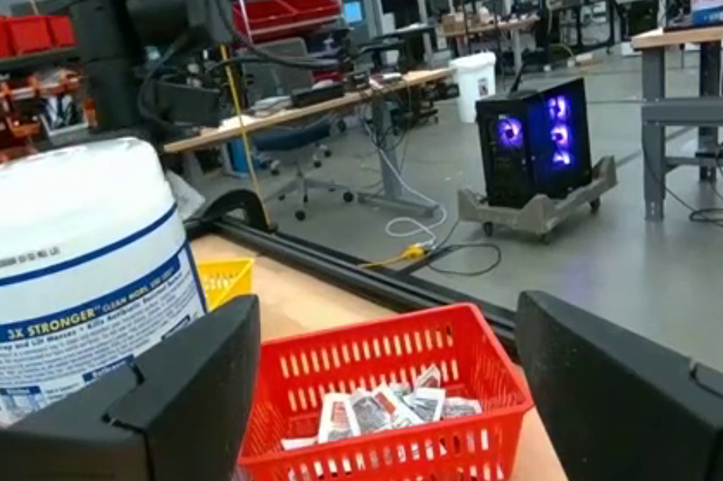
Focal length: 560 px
1. Can you tell how far the white packet at (339, 414) is from the camera?
(1) 123.1cm
(2) 33.5cm
(3) 17.5cm
(4) 64.2cm
2
2. Find how much the red tray at (373, 471) is above or below the end effector axis, per the wrist camera.
(1) down: 16.5cm
(2) up: 16.5cm
1
3. How far do I shift left or right to line up with the white packet at (339, 414)?
left: 0.5cm
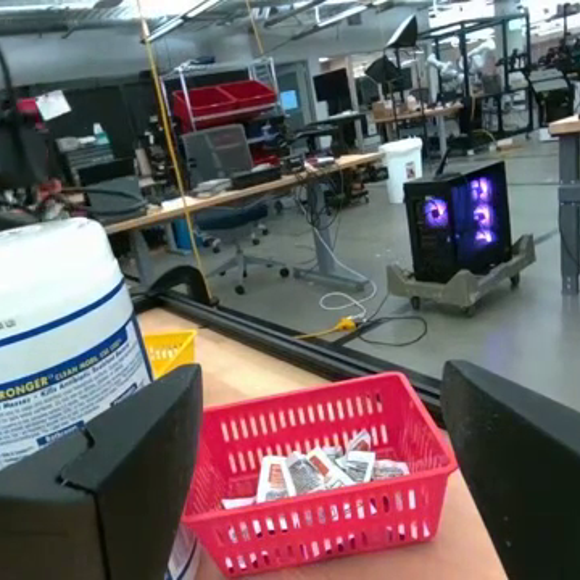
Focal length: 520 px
4. Can you tell how far the white packet at (276, 480) is from the camera?
(1) 14.5cm
(2) 33.2cm
(3) 50.4cm
(4) 21.9cm
2
5. Find how much the red tray at (308, 529) is above or below the end effector axis, per the wrist camera.
(1) down: 16.5cm
(2) up: 16.5cm
1
6. How far do I shift left or right to line up with the yellow tray at (168, 345)?
(1) right: 11.4cm
(2) left: 11.4cm
2
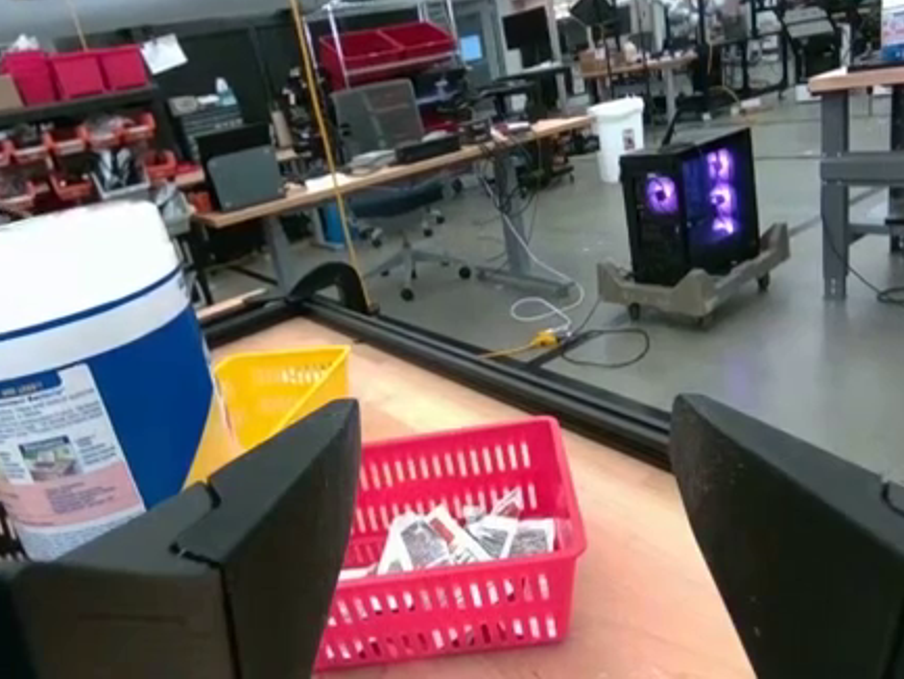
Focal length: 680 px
7. Can you tell how far the red tray at (479, 606) is from the camera?
(1) 58.7cm
(2) 114.1cm
(3) 221.5cm
(4) 30.2cm
4
8. Find how much the red tray at (479, 606) is above or below the end effector axis, per the wrist camera.
(1) down: 17.6cm
(2) up: 17.6cm
1
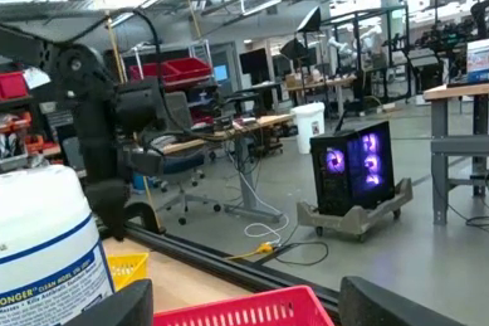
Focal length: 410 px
9. Can you tell how far the yellow tray at (126, 264) is from the camera?
(1) 96.3cm
(2) 53.4cm
2
